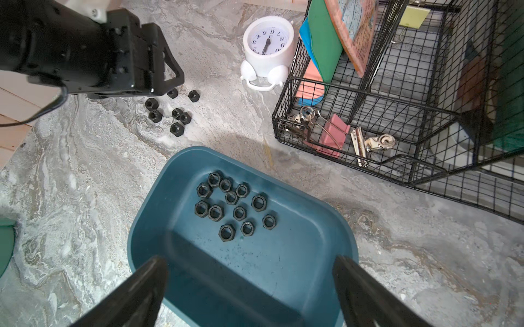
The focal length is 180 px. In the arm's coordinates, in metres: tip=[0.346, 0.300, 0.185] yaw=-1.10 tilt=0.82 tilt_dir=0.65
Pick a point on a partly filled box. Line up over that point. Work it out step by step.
Partly filled box: pixel (269, 269)
Where the gripper would land: (275, 245)
Error right in the picture ≈ -0.009 m
Error up in the picture ≈ -0.028 m
Picture right, in the arm's axes = (cos(yaw), sin(yaw)) = (cos(-1.10), sin(-1.10)) = (0.454, -0.891)
Picture up, in the arm's axes = (-sin(yaw), cos(yaw)) = (0.891, 0.454)
Move = error right × picture right + error up × picture up = -0.009 × (0.454, -0.891) + (-0.028) × (0.891, 0.454) = (-0.029, -0.005) m
New position = tip + move = (0.346, 0.300) + (-0.029, -0.005) = (0.317, 0.295) m
Length of the move = √((-0.029)² + (-0.005)²) = 0.029 m
Lined up to begin with (within 0.02 m)? 0.029 ≥ 0.02, so no
